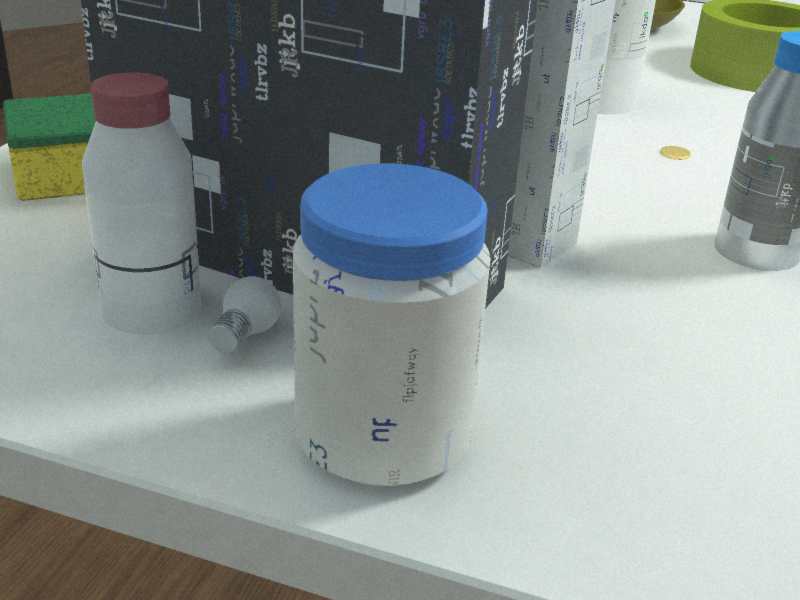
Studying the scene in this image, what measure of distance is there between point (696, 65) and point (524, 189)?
38.6 cm

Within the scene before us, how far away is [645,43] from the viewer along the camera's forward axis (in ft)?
2.226

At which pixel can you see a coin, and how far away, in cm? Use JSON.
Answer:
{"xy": [675, 152], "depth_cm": 62.8}

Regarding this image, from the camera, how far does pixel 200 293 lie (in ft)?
1.433

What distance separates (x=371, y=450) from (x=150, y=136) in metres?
0.157

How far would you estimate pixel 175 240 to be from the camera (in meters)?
0.403

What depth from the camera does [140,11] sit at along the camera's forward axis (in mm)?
419

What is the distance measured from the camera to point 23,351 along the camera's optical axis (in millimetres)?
404

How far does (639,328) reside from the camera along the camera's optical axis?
17.42 inches

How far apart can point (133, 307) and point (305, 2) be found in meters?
0.147

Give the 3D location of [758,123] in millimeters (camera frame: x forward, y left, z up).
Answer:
(469, -175, 86)

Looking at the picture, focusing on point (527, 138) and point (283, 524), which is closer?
point (283, 524)

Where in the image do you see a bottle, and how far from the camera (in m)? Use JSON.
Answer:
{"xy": [141, 207], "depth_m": 0.388}

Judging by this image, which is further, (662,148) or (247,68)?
(662,148)

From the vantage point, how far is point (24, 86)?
9.986ft

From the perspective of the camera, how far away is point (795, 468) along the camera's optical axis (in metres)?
0.362

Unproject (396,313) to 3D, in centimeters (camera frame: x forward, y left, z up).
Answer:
(29.8, 0.1, -0.4)

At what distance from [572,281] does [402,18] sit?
0.566 ft

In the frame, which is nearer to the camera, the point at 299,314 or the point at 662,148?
the point at 299,314
